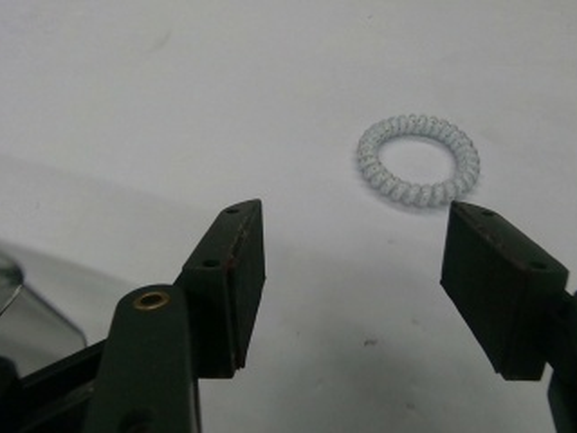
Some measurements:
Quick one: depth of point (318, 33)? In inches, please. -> Approximately 9.3 in
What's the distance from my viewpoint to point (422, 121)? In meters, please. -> Approximately 0.177 m
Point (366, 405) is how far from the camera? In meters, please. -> Approximately 0.112 m
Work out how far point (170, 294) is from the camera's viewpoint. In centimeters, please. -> Approximately 7.0 cm
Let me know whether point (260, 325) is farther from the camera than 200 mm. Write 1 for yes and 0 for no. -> 0
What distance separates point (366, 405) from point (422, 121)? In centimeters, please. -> Approximately 12.5 cm
